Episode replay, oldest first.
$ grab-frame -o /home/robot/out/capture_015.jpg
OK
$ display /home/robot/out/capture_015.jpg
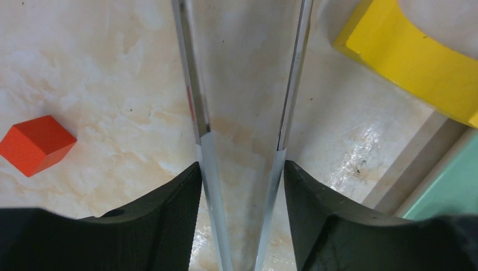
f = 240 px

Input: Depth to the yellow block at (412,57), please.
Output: 4.5 inches.
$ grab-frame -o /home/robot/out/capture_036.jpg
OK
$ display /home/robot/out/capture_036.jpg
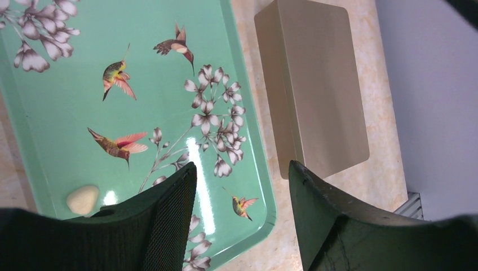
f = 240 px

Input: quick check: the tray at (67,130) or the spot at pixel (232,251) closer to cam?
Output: The tray at (67,130).
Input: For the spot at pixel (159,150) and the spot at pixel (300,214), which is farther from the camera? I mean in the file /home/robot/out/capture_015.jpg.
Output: The spot at pixel (159,150).
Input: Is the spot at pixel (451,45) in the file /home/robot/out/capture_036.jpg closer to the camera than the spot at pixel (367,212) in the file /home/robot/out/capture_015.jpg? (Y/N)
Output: N.
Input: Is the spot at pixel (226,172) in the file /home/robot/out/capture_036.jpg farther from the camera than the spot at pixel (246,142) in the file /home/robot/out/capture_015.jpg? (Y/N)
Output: Y.
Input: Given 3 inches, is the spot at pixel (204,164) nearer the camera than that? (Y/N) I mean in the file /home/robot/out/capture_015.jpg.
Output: N.
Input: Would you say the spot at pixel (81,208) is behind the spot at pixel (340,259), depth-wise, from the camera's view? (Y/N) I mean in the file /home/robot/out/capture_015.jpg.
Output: Y.
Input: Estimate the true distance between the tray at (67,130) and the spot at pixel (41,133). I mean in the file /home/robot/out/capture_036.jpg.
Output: 0.9 inches.
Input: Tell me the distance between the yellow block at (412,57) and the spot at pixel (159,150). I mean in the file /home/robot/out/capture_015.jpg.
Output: 5.9 inches.
